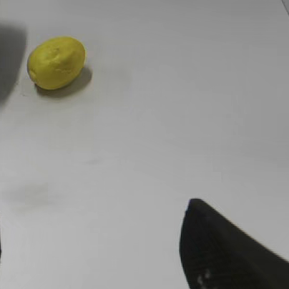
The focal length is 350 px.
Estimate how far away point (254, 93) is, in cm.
46.7
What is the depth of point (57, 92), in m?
0.471
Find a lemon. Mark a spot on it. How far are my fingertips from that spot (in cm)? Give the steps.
Where the fingertips would meet: at (92, 231), depth ≈ 12.1 cm
Lemon: at (56, 63), depth ≈ 43.5 cm
Forward = object depth − fingertip depth = 43.5 − 12.1 = 31.4 cm
Right of the fingertips ≈ -4.7 cm
Down from the fingertips ≈ -14.3 cm
Total distance = √(forward² + right² + down²) = √(31.4² + (-4.7)² + (-14.3)²) = 34.8 cm
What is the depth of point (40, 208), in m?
0.364
